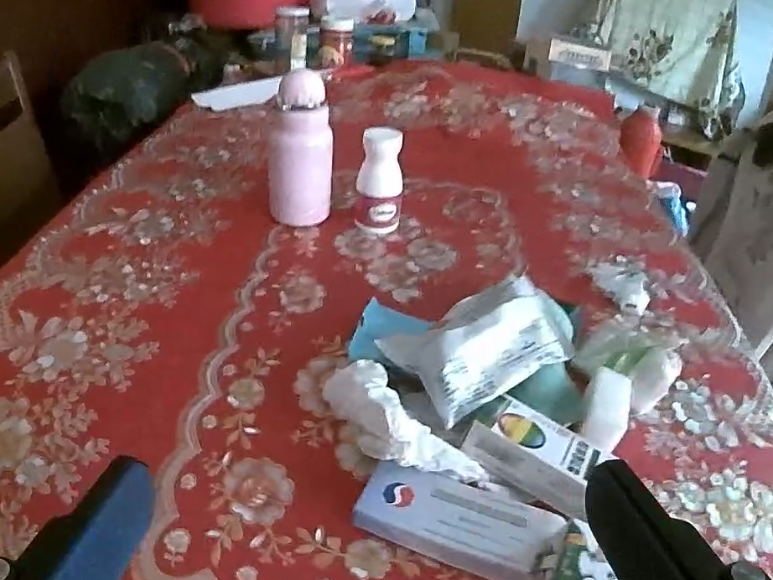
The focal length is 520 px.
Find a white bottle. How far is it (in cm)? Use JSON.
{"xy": [379, 178], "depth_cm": 51.0}
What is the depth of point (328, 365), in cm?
39.4
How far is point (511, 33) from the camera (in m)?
2.436
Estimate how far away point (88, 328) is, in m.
0.403
